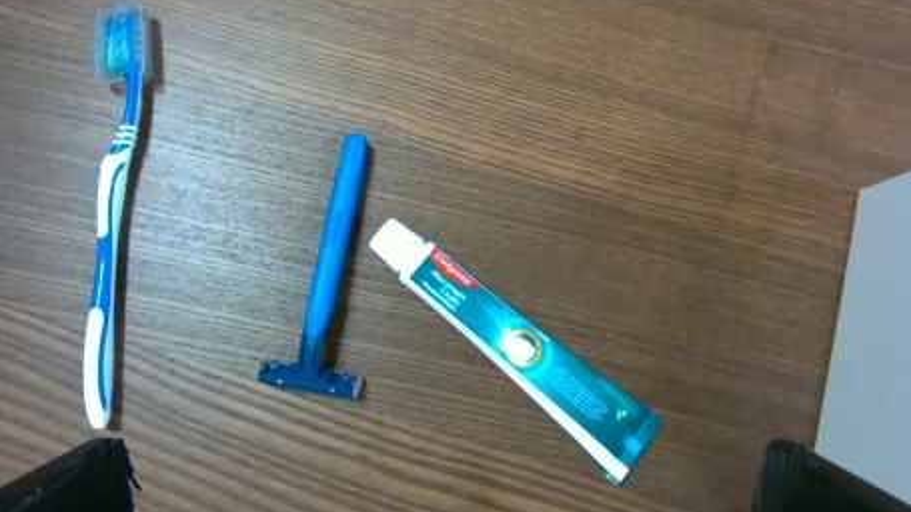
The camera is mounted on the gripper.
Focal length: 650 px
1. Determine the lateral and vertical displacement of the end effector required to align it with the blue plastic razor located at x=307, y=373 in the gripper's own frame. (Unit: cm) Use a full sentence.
Aligning the claw with the blue plastic razor located at x=307, y=373 in the end effector's frame takes 5.7 cm to the left and 9.3 cm down.
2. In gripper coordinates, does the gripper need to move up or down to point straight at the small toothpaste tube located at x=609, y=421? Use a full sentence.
To aim directly at the small toothpaste tube located at x=609, y=421, the end effector must shift, in its own frame, down.
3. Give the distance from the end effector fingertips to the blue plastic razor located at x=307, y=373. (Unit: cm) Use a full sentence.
Distance from the claw tips to the blue plastic razor located at x=307, y=373 is estimated at 18.2 cm.
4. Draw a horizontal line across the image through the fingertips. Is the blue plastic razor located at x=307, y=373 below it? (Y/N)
N.
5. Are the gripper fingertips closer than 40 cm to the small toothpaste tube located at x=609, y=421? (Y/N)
Y
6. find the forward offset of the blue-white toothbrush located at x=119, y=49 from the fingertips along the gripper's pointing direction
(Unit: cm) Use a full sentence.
The forward offset of the blue-white toothbrush located at x=119, y=49 from the gripper's fingertips along the gripper's pointing direction is 22.9 cm.
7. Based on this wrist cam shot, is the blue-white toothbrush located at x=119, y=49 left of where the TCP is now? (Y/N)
Y
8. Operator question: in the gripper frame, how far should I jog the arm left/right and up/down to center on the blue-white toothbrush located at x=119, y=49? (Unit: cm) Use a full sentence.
The in-plane displacement from the gripper axis to the blue-white toothbrush located at x=119, y=49 amounts to 14.8 cm to the left and 2.2 cm up.
